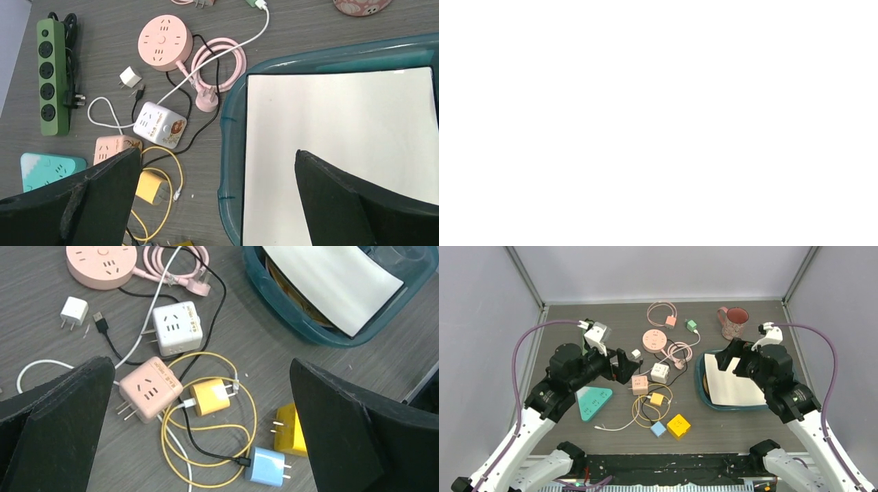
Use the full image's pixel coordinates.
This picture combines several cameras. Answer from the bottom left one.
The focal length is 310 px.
The true width of the blue charger at pixel [266, 466] is 5 centimeters.
The distance from the blue charger at pixel [266, 466] to the pink cube socket at pixel [148, 388] is 18 centimeters.
In reality, the white cube socket at pixel [178, 327] is 6 centimeters wide.
The estimated width of the yellow charger at pixel [210, 396] is 4 centimeters.
In camera coordinates, the white cube socket at pixel [178, 327] has a depth of 40 centimeters.
